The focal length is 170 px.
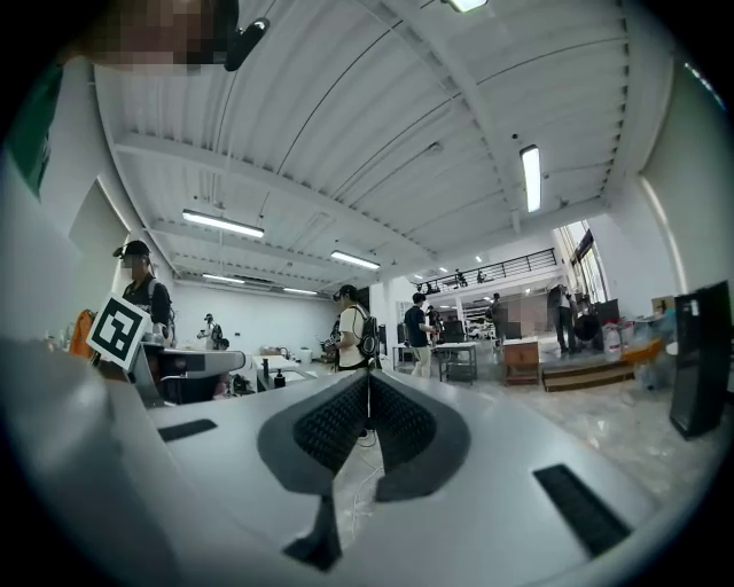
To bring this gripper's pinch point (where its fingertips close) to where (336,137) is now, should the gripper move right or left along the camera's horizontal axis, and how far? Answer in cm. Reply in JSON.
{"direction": "left", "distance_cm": 32.4}

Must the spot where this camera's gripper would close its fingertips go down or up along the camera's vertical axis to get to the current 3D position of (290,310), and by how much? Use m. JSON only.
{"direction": "down", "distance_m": 0.832}

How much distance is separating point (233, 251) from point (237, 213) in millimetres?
1667

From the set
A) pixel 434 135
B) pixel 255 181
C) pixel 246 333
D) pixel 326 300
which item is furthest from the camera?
pixel 326 300

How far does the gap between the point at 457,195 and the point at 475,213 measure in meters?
0.668

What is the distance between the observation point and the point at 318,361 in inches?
247.54

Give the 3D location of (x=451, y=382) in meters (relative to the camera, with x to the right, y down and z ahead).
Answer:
(1.697, 2.040, 3.195)

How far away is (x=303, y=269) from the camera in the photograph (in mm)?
4877

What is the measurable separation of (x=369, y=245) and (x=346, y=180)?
1.805m

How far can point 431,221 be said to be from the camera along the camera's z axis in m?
2.862

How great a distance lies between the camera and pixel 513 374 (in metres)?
2.494

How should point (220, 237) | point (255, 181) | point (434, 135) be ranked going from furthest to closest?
point (220, 237) > point (255, 181) > point (434, 135)

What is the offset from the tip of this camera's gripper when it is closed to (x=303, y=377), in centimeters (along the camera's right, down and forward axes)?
(-68.1, 88.5, 147.6)

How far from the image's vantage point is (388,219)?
2.785 meters

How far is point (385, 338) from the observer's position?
4.866m

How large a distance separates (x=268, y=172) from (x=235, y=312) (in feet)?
17.091

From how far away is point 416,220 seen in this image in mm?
2823

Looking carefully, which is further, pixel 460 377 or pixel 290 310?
pixel 290 310

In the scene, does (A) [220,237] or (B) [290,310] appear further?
(B) [290,310]

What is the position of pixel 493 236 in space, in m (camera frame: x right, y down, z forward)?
(2.596, -1.039, 3.150)

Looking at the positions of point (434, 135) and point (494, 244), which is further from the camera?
point (494, 244)

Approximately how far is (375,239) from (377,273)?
2033 millimetres

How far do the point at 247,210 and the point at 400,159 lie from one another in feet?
7.581

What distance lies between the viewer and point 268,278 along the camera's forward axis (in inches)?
190.32

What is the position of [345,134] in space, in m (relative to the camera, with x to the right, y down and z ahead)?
(-0.240, -1.453, 1.345)

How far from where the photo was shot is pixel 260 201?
2092 mm

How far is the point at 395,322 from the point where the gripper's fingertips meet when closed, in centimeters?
497.7
